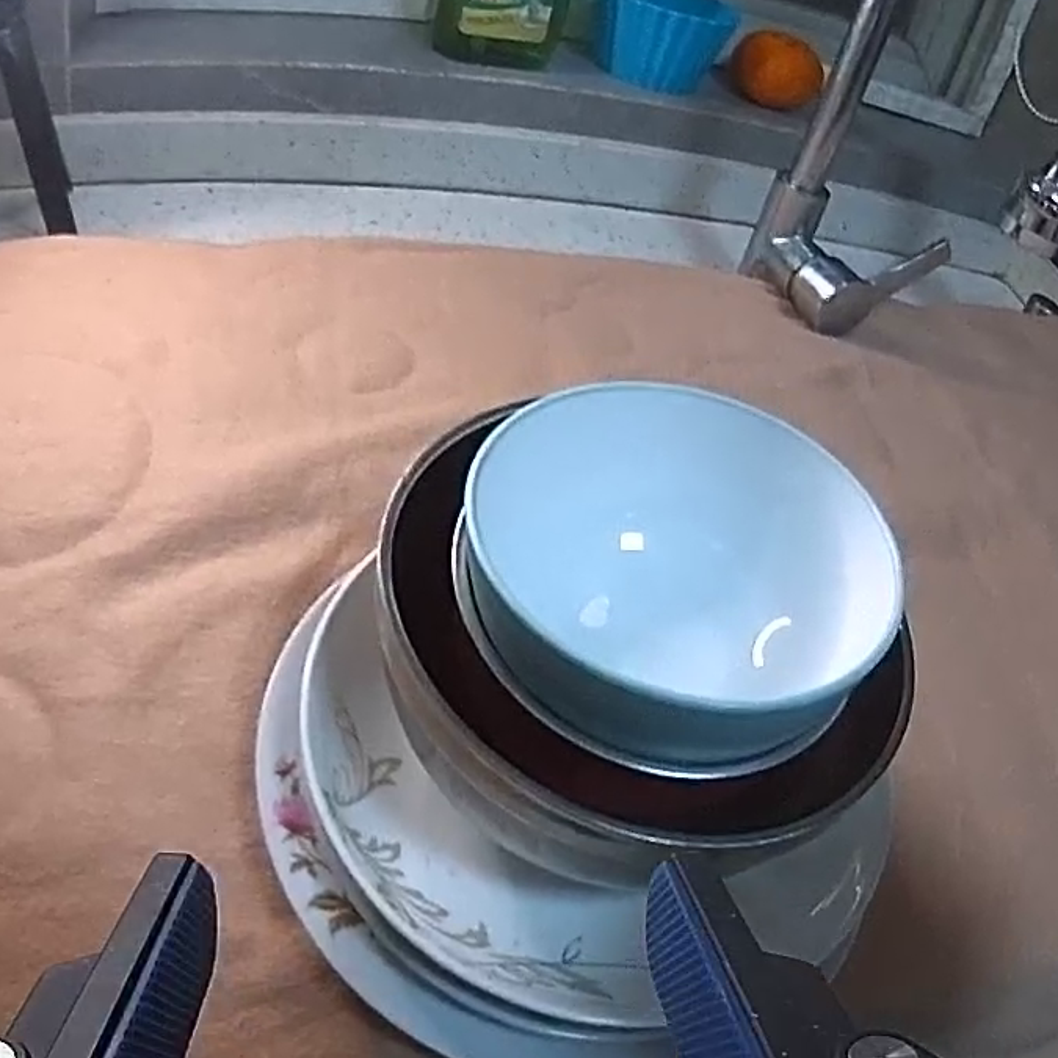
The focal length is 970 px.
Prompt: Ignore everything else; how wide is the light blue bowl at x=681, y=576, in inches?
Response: Approximately 4.1 in.

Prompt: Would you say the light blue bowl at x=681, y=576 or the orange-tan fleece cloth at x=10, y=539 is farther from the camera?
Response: The orange-tan fleece cloth.

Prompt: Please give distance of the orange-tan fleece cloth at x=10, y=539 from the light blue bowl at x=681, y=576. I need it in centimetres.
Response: Approximately 24.5 cm.

